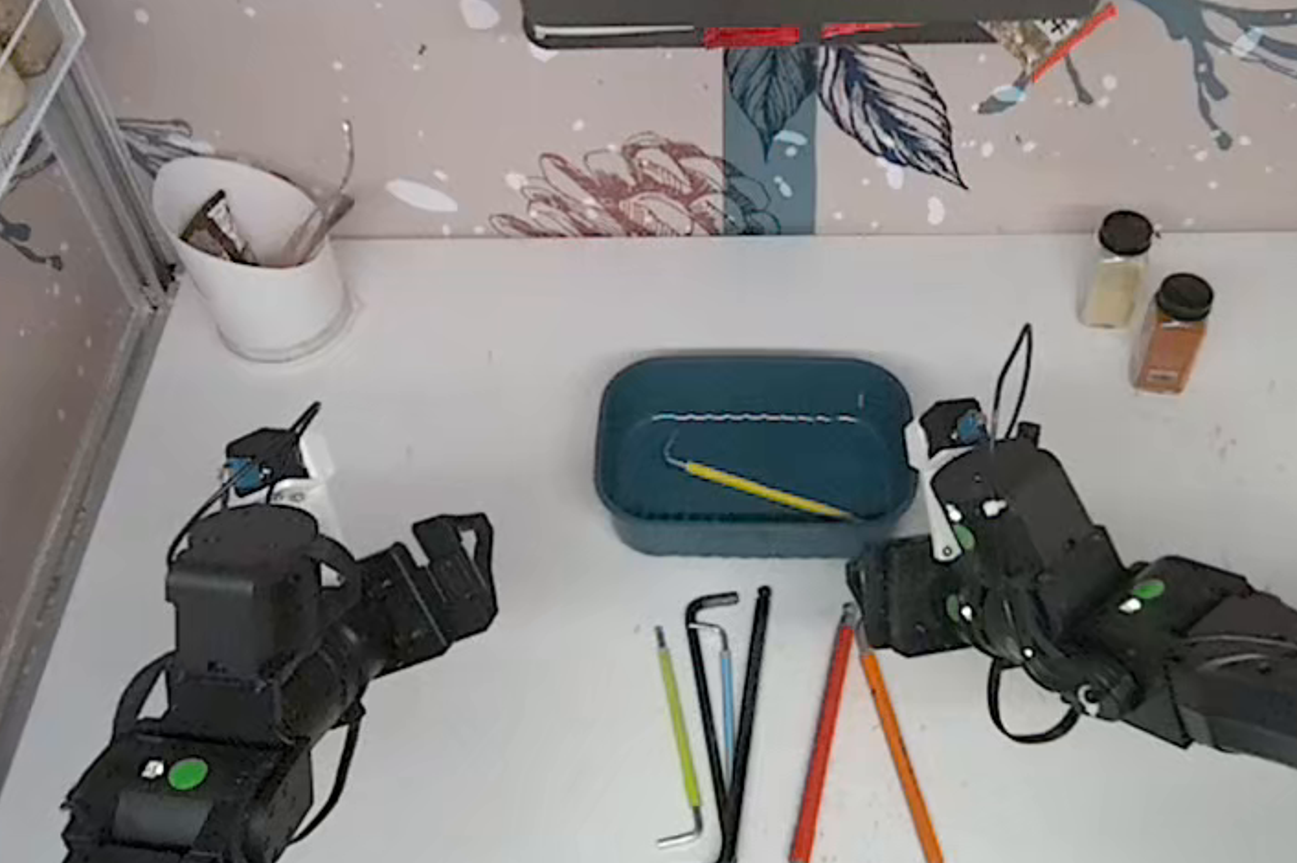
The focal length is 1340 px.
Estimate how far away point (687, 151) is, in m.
1.214
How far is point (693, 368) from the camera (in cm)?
106.7
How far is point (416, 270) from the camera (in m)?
1.229
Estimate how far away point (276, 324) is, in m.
1.143
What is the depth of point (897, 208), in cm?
125.1
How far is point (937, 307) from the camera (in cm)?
120.5
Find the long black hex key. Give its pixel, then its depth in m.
(763, 599), 1.005 m
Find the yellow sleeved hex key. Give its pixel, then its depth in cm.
(665, 437), 109.2 cm
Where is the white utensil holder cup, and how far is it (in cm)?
(272, 287), 112.2 cm
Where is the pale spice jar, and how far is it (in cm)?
(1114, 296), 115.9 cm
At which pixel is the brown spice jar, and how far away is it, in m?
(1167, 362), 1.101 m
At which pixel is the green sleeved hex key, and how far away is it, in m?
(676, 718), 0.946 m
